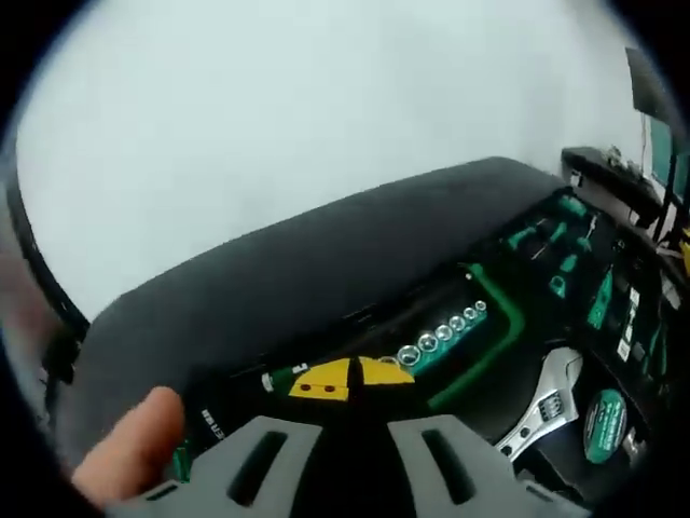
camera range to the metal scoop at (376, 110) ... not found
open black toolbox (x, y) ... (323, 259)
